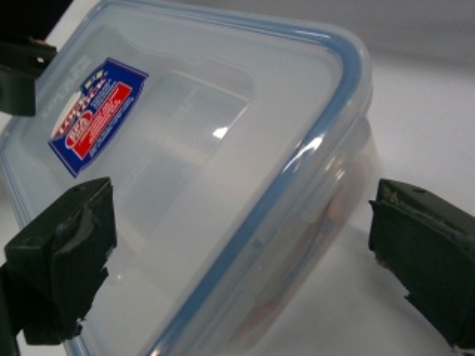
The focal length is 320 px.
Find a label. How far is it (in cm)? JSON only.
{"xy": [94, 113], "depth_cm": 14.2}
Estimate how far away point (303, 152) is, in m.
0.081
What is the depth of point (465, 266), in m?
0.062
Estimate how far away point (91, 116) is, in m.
0.143
